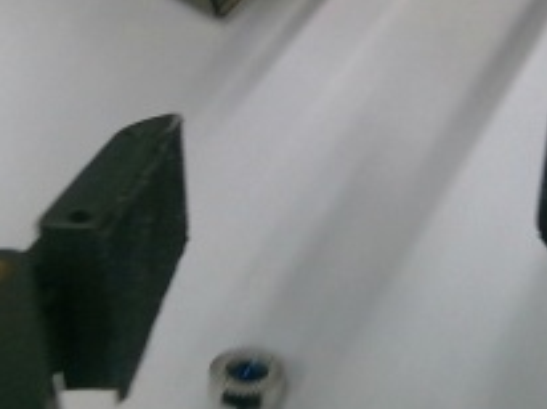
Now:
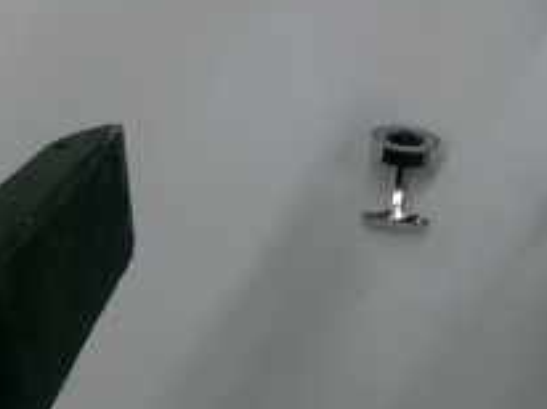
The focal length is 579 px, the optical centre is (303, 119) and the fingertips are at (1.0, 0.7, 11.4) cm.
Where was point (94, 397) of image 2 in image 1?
out of view
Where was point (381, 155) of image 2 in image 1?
[216, 393]
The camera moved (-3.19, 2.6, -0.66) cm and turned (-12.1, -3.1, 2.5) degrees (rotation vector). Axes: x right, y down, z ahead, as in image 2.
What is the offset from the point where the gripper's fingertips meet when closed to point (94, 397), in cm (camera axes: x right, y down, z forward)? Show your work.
Match in image 1: out of view, so can't triangulate
Depth by eye ≈ 15.9 cm
Right of the camera = (x − centre x) × depth ÷ focal length = (94 − 303) × 15.9 ÷ 579 = -5.7 cm
Down from the camera = (y − centre y) × depth ÷ focal length = (397 − 119) × 15.9 ÷ 579 = 7.6 cm
Offset = (right, down, depth) − fingertips = (-5.7, 7.6, 15.9) − (1.0, 0.7, 11.4) = (-6.7, 6.9, 4.5) cm
Between the fingers? no
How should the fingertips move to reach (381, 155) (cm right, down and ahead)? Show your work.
Match in image 1: (216, 393)
Lens distortion: small
Without the rotation = (216, 393) rotated by (12.1, 3.1, -2.5) degrees = (262, 256)
Shift in x = 262 − 381 = -119 px
Pixels from centre = 262 − 303 = -41 px
Depth = (focal length × move right − pixels from centre × move ahead) ÷ shift = (579 × (-3.19) − (-41) × (-0.66)) ÷ (-119) = (-1847.01 − 27.06) ÷ (-119) = -1874.07 ÷ (-119) = 15.7 cm
Right of the camera = (x − centre x) × depth ÷ focal length = (381 − 303) × 15.7 ÷ 579 = 2.1 cm
Down from the camera = (y − centre y) × depth ÷ focal length = (155 − 119) × 15.7 ÷ 579 = 1.0 cm
Offset = (right, down, depth) − fingertips = (2.1, 1.0, 15.7) − (1.0, 0.7, 11.4) = (1.1, 0.3, 4.3) cm
Between the fingers? no
